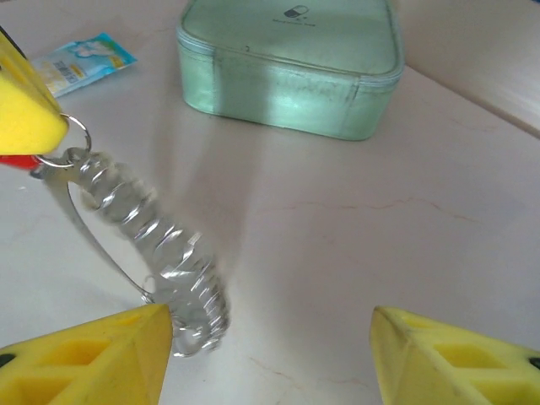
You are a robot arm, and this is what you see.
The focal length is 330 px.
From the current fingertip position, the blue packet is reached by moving 23.7 centimetres left, 4.4 centimetres up and 37.0 centimetres forward.
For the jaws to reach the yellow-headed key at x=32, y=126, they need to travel 8.9 centimetres left, 4.3 centimetres up and 5.2 centimetres forward.
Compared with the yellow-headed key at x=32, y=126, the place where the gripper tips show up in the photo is lower.
